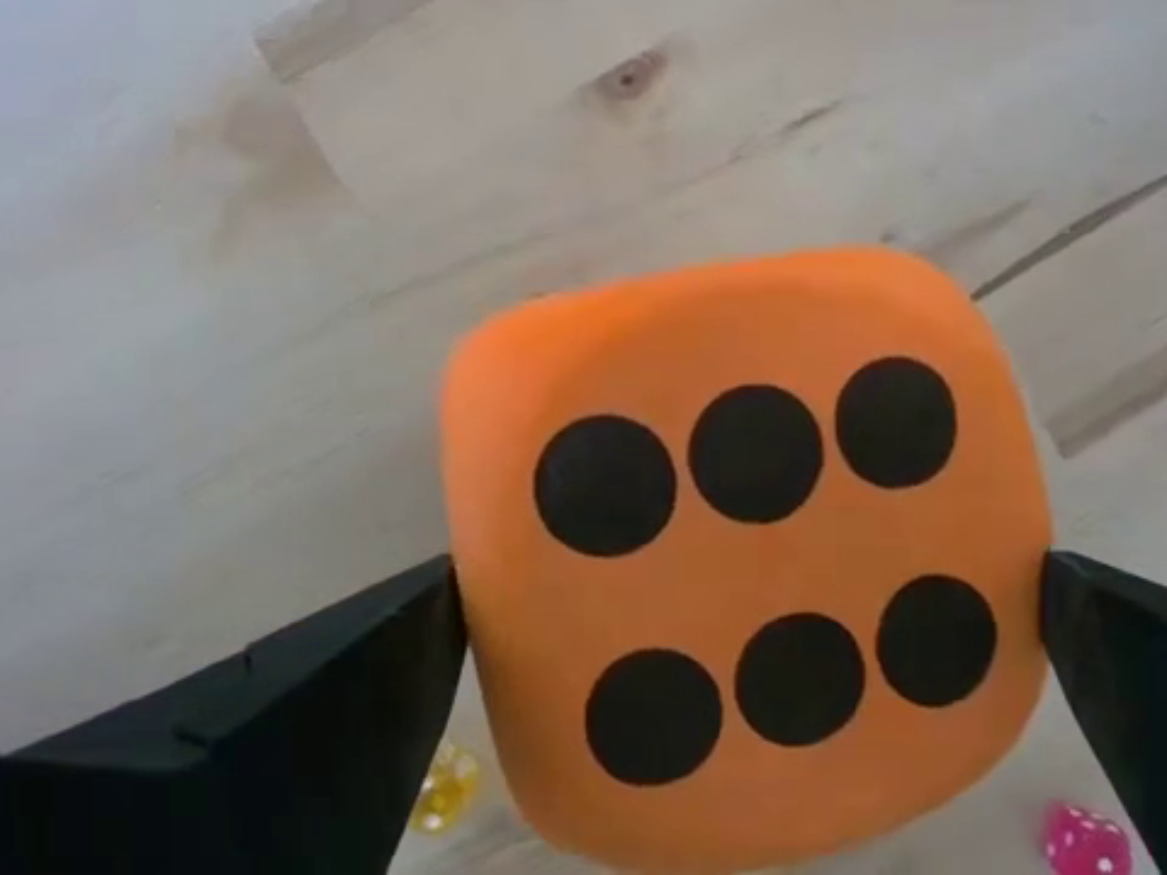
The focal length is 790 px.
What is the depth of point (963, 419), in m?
0.102
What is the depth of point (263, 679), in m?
0.069
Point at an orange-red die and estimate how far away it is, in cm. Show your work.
Pixel: (747, 501)
Edge pixels: (467, 619), (1046, 503)
Span in pixels = sqrt((1046 - 467)^2 + (619 - 503)^2) = 591 px
Actual span ≈ 7.7 cm
Depth = focal length * actual span / span in pixels = 790 * 7.7 / 591 = 10.3 cm
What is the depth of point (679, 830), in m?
0.098
